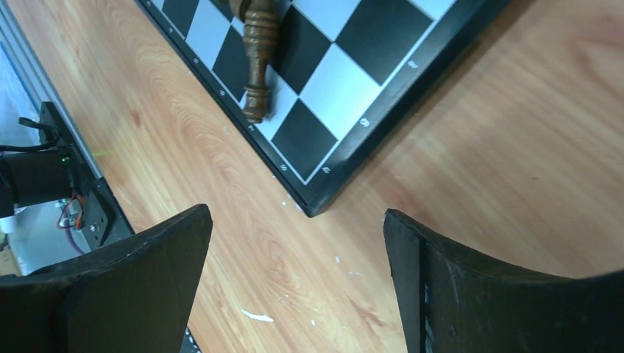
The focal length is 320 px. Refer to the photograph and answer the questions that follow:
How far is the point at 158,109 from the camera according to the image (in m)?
0.269

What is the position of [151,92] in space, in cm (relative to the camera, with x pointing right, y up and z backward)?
(-13.6, 7.1, -27.1)

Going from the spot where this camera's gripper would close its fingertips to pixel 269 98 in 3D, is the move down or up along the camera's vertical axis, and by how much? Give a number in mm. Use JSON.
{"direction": "up", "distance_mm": 59}

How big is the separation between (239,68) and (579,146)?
16.2 centimetres

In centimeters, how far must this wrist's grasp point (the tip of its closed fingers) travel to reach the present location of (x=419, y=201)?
5.9

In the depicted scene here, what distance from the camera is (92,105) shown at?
1.134 feet

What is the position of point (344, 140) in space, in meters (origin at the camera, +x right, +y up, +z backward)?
(0.017, 0.016, -0.150)

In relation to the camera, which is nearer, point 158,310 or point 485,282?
point 485,282

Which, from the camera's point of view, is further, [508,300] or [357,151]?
[357,151]

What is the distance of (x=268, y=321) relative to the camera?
0.777 feet

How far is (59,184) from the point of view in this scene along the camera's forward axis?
372 millimetres

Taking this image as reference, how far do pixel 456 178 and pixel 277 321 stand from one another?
0.544 feet

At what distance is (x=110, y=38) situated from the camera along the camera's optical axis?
0.967ft

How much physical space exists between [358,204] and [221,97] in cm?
10.6

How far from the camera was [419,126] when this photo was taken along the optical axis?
145 mm

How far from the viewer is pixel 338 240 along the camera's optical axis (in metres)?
0.185

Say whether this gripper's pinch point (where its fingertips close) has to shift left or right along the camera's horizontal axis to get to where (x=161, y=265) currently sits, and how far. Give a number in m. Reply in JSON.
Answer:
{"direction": "left", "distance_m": 0.041}

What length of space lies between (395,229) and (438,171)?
3.7 cm

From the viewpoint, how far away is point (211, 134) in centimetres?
23.4

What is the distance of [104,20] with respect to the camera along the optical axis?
0.966 feet

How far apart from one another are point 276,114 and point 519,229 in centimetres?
12.6

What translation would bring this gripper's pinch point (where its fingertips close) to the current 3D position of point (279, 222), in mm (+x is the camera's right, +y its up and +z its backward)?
(-13, -14, -60)

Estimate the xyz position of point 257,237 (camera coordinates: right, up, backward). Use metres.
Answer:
(-0.037, -0.045, -0.226)

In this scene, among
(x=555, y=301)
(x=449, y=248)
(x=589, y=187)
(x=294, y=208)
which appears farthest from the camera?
(x=294, y=208)

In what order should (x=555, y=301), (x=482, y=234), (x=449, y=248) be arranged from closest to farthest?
(x=555, y=301), (x=449, y=248), (x=482, y=234)

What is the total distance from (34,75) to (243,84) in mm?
434

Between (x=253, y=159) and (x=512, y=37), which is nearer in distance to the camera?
(x=512, y=37)
